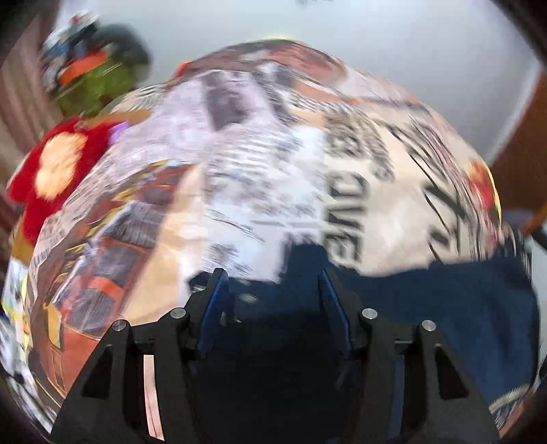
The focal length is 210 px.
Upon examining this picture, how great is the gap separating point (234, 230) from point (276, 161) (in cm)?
8.8

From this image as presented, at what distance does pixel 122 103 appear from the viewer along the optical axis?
1.780 ft

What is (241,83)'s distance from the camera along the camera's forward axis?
347 mm

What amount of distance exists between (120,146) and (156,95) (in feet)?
1.56

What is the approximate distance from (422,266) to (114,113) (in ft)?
2.93

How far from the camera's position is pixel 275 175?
8.57 inches

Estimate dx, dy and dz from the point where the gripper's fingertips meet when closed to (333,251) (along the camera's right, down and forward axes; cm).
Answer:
(5.7, -0.4, 6.6)

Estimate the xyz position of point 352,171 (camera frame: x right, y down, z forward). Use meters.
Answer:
(0.080, -0.049, 0.200)

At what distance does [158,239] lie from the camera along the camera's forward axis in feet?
0.66

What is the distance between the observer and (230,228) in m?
0.22

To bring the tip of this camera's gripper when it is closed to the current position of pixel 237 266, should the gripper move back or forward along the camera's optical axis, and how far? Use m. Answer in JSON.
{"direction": "forward", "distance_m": 0.076}

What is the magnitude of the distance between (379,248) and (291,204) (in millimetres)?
101

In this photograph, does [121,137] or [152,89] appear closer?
[121,137]

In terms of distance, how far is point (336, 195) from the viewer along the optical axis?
7.92 inches

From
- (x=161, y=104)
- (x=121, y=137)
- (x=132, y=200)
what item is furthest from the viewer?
(x=161, y=104)

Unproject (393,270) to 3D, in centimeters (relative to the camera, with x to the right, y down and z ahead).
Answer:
(11.8, 5.0, 17.9)

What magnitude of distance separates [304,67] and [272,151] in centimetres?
31.4

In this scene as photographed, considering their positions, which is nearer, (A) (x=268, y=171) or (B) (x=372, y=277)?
(B) (x=372, y=277)

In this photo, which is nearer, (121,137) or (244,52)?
(121,137)

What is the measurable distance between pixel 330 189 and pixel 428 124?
34.1cm

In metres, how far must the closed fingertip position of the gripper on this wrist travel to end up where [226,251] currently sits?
0.10

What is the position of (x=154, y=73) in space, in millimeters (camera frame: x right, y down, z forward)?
(-818, -1003, 997)

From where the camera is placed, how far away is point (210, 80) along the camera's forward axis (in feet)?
1.12

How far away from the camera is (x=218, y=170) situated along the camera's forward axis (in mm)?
223

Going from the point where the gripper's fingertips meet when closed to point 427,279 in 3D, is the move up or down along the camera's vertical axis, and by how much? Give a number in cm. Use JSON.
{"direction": "down", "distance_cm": 2.7}

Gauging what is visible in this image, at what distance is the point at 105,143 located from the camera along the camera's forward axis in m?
0.29

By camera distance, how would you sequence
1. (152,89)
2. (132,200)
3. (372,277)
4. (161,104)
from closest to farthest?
(372,277) → (132,200) → (161,104) → (152,89)
